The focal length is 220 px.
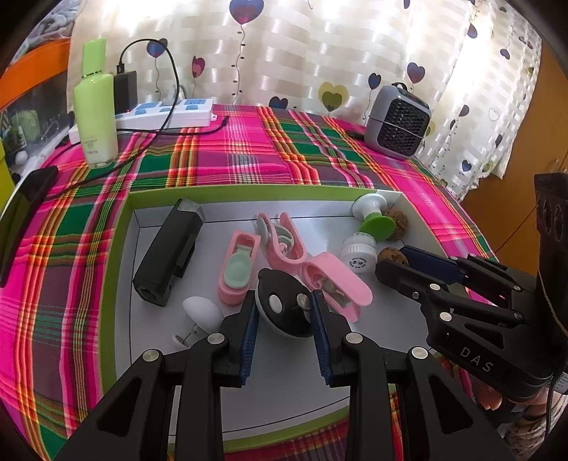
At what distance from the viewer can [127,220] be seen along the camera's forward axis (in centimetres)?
11.6

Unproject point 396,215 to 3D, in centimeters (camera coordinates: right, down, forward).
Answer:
(10.1, -2.3, 17.8)

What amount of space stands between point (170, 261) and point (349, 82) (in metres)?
0.52

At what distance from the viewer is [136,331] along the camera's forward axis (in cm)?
9.8

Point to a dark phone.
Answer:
[21, 209]

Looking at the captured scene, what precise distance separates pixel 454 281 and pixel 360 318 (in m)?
0.08

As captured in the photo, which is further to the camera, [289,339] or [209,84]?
[209,84]

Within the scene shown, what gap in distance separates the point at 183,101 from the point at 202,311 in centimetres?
33.5

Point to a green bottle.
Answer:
(94, 106)

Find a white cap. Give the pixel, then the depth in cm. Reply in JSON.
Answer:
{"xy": [359, 254], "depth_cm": 14.5}

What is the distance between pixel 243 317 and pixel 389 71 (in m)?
0.60

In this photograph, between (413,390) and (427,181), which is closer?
(413,390)

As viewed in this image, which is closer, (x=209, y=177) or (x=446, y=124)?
(x=209, y=177)

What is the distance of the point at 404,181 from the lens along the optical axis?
30.3cm

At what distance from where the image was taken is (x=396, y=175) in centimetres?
30.8

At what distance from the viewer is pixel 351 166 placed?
10.89 inches

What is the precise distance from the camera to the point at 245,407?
8.9 centimetres

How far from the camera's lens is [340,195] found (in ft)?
0.58

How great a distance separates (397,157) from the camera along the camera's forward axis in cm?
35.2

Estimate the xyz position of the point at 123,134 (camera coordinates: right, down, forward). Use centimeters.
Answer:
(-23.4, -15.6, 22.6)
